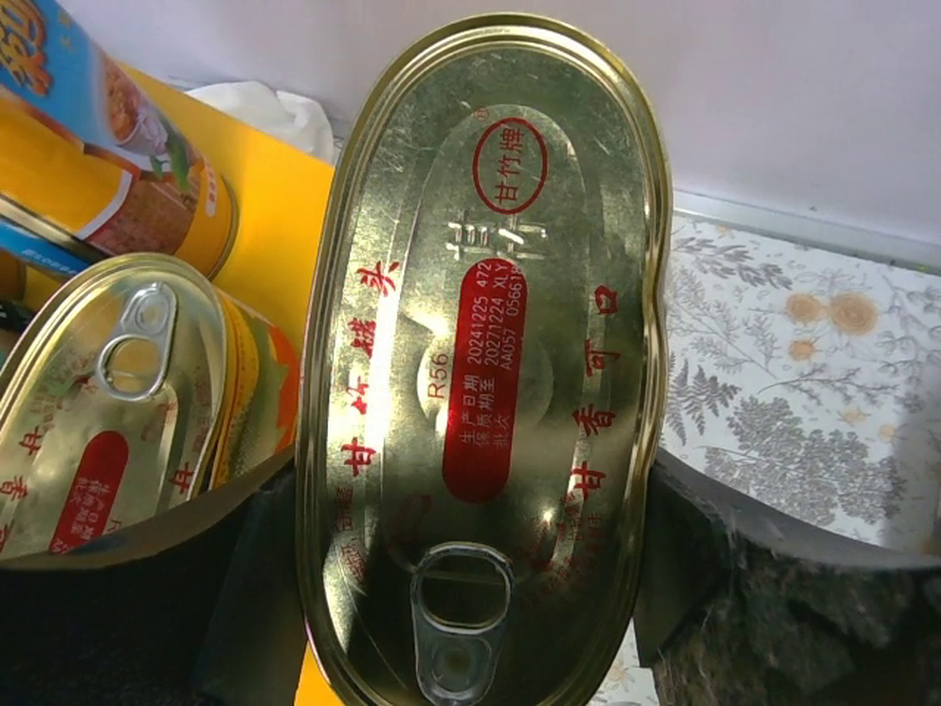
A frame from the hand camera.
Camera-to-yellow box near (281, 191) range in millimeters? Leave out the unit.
210
